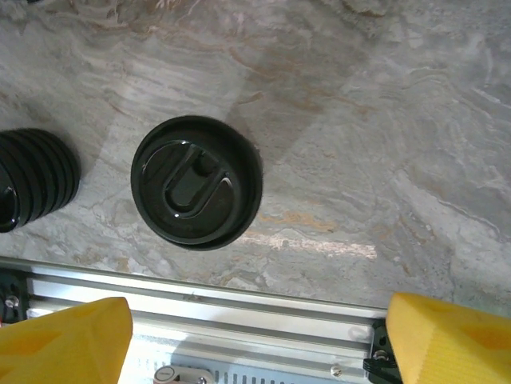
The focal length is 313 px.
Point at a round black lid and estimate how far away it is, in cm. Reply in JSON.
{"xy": [196, 182], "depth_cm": 18.8}
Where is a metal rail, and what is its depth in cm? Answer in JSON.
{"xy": [239, 296], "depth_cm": 33.8}
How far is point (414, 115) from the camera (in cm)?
27.3
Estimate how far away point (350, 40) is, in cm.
26.9
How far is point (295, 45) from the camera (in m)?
0.278
